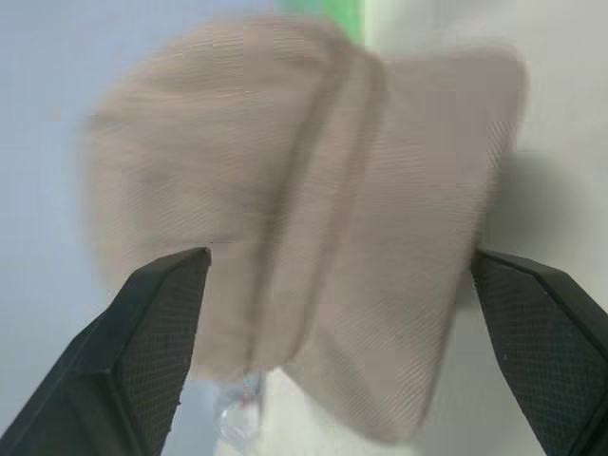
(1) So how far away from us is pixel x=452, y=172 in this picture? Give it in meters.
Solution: 0.103 meters
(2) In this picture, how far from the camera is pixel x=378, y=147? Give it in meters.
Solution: 0.122 meters
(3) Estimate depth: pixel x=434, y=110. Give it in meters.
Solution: 0.115 meters
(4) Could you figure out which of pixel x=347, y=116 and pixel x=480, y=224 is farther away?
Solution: Pixel x=347, y=116
